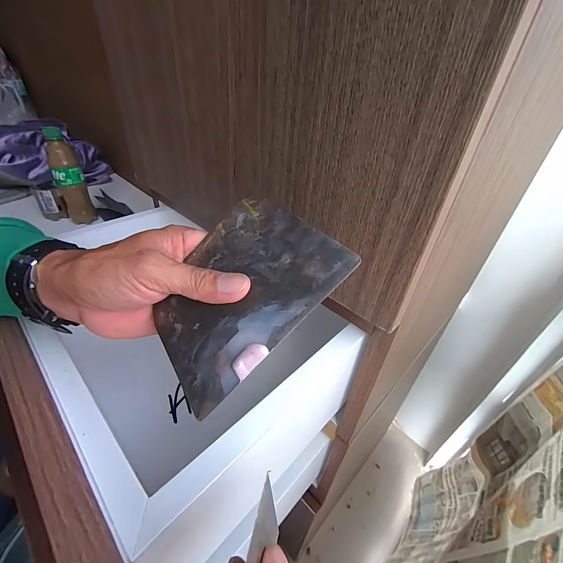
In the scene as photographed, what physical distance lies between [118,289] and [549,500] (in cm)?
58.2

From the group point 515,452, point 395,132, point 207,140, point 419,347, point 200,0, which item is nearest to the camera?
point 395,132

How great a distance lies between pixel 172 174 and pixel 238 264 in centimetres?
26.2

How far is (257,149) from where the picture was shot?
0.260 meters

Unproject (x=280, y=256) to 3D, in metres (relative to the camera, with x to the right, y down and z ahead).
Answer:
(-0.001, -0.018, 0.203)

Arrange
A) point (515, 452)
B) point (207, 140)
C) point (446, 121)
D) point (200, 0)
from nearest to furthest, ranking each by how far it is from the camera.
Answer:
point (446, 121) → point (200, 0) → point (207, 140) → point (515, 452)

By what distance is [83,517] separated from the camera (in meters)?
0.151

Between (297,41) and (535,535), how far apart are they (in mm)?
611

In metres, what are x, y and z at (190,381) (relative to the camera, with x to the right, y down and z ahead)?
(-0.063, 0.068, 0.198)

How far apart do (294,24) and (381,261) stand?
169 mm

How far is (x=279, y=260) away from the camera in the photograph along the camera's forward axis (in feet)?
0.663

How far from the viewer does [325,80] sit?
18.9cm

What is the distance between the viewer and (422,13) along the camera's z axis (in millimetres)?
141

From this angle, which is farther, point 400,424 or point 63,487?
point 400,424

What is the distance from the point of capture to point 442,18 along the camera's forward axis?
0.450ft

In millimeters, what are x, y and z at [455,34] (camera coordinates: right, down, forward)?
(81, -115, 136)

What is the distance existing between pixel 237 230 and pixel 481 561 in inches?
24.23

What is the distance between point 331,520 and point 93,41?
2231 millimetres

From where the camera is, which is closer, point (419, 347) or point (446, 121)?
point (446, 121)

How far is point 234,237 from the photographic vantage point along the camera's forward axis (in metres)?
0.216

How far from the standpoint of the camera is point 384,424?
1030 millimetres

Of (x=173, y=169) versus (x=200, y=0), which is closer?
(x=200, y=0)

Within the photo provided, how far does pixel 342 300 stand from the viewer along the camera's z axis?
0.851 feet
